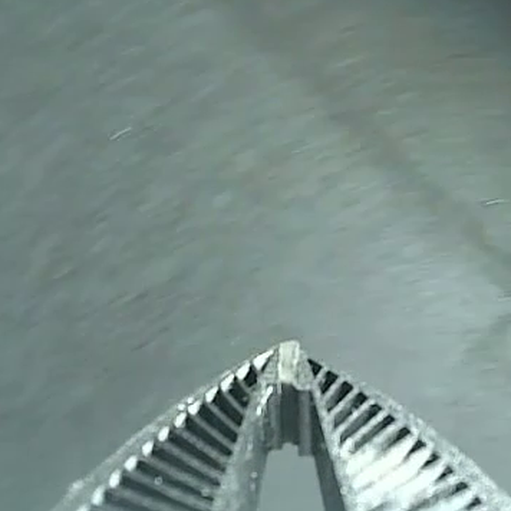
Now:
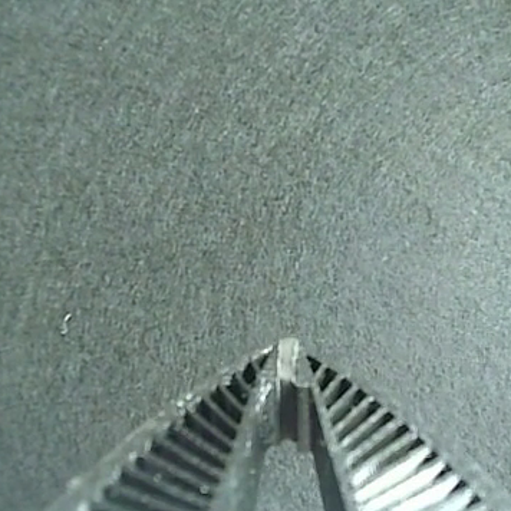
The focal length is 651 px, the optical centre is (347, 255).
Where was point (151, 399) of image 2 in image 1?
out of view
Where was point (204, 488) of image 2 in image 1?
on the gripper
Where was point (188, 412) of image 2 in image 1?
on the gripper
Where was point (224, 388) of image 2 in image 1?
on the gripper
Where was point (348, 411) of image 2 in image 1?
on the gripper
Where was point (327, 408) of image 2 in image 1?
on the gripper
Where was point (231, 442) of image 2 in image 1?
on the gripper
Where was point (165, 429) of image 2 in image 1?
on the gripper
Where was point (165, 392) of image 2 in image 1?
out of view
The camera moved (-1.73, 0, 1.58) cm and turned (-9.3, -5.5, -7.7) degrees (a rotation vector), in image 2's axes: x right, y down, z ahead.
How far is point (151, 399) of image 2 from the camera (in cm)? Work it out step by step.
In image 1: out of view, so can't triangulate
Depth by eye ≈ 15.3 cm
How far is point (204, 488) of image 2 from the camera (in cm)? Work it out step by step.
In image 1: it moves with the camera, so can't triangulate
Depth by eye ≈ 8.9 cm
